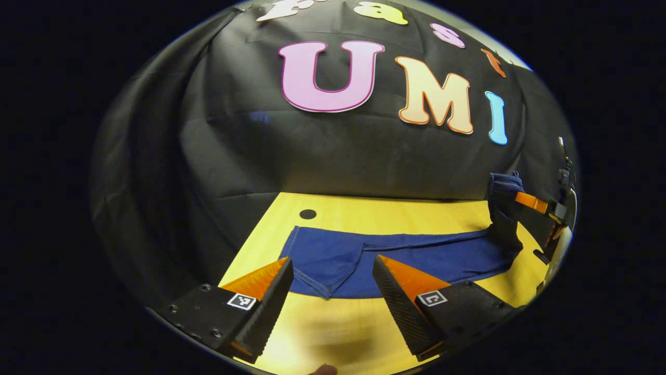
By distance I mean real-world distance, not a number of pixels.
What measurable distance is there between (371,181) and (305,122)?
1.052 feet

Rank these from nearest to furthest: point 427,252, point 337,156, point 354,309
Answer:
point 354,309 < point 427,252 < point 337,156

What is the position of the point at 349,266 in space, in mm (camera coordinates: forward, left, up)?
(340, -38, -194)

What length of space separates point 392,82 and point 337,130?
25.4 cm

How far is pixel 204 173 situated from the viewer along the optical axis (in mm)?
521

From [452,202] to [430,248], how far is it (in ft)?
1.22

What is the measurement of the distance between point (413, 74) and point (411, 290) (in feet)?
1.96

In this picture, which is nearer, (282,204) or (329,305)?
(329,305)

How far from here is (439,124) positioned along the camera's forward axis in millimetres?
439

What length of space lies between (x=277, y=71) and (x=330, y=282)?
0.66 metres

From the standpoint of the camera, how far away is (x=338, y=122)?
46.6cm

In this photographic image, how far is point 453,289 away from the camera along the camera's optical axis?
0.207 ft

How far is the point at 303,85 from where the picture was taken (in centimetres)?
40.0

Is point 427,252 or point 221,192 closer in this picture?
point 427,252

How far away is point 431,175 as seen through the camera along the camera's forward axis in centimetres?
55.2

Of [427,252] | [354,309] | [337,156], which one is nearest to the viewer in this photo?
[354,309]

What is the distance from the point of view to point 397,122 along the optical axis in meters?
0.45

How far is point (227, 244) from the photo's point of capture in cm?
70.2

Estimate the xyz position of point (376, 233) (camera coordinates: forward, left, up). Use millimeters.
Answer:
(458, -126, -141)

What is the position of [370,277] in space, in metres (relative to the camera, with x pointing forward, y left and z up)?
(0.310, -0.082, -0.214)

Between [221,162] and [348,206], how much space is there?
20.20 inches

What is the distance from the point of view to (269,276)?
0.338ft
